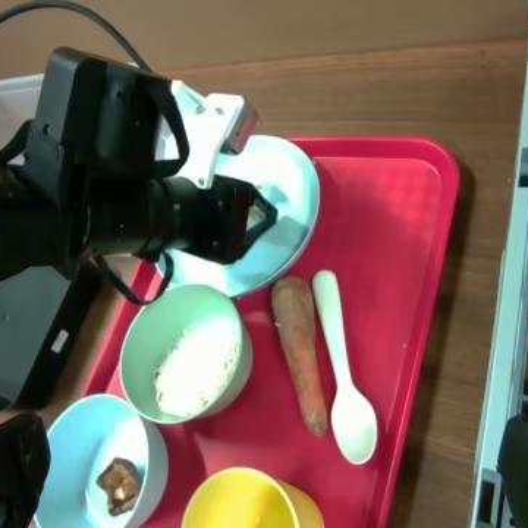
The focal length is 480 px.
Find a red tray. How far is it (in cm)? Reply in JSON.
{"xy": [387, 176], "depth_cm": 43.6}
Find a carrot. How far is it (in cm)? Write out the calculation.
Pixel: (294, 299)
Edge pixels: (289, 277), (307, 427)
Size in the image = sqrt((307 - 289)^2 + (427 - 277)^2) = 151 px
True size: about 11.8 cm
Distance = focal length * true size / size in the image = 480 * 11.8 / 151 = 37.5 cm
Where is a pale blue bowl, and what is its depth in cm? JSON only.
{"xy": [100, 431], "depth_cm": 42.2}
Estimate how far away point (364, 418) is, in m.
0.345
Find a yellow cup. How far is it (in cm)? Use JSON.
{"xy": [241, 499], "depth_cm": 31.0}
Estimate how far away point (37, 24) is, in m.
0.663
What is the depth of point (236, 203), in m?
0.356
